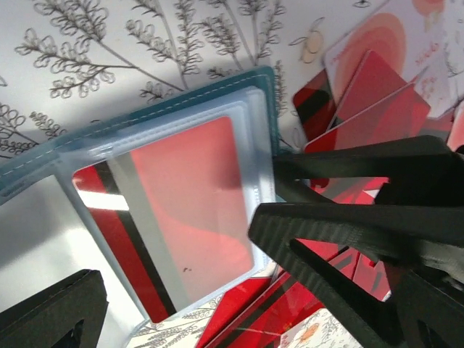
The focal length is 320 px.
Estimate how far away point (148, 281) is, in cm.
13.3
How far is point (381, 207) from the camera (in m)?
0.10
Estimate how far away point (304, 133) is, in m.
0.16
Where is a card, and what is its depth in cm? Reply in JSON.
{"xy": [160, 193], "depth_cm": 11.6}
